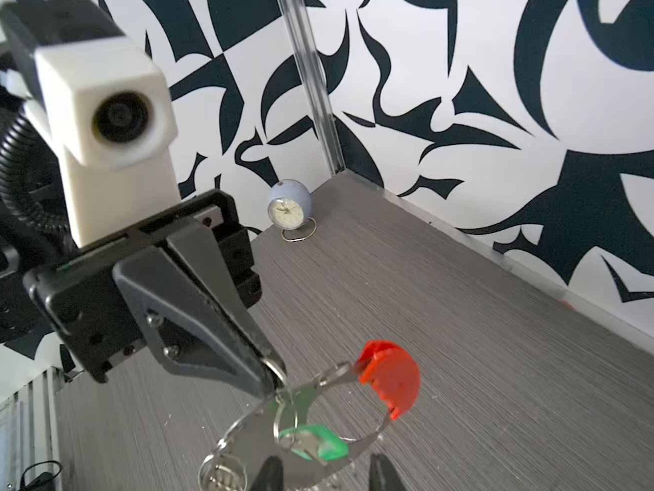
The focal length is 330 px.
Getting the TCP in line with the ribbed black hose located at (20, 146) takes 134 millimeters to the left and 70 millimeters up.
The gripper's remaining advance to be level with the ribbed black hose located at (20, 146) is 98 millimeters.
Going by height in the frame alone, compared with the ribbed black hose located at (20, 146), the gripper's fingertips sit lower.
